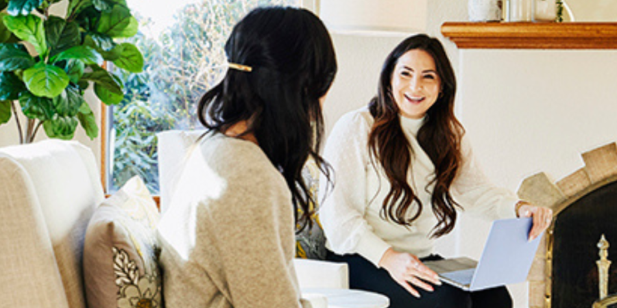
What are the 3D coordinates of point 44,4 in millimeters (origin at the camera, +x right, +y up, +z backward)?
(-1043, 591, -2943)

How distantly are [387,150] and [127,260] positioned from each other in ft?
3.76

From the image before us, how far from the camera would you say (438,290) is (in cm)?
202

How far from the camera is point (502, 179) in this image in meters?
3.08

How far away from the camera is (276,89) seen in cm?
131

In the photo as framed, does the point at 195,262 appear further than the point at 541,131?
No

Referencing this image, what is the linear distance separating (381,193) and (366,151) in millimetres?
132

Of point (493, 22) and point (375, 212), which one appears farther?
point (493, 22)

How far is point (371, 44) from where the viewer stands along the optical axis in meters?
3.23

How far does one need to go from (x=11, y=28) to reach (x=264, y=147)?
1834 millimetres

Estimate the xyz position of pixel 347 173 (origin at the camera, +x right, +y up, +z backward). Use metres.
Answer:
(0.12, -0.06, -2.18)

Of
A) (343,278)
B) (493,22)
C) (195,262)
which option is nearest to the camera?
(195,262)

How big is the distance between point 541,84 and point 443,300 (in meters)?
1.34

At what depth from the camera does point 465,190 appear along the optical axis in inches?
93.1

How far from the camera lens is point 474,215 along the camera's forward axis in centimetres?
238

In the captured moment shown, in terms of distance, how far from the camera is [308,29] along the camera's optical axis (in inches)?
51.4

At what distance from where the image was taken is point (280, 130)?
1.33 m

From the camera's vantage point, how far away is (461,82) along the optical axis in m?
3.08

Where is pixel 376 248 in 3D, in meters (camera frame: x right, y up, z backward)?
(0.19, -0.26, -2.07)

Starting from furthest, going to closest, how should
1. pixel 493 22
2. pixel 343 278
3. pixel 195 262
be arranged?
pixel 493 22, pixel 343 278, pixel 195 262

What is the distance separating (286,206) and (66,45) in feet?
6.60

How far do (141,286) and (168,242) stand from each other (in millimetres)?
111

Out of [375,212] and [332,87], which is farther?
[332,87]
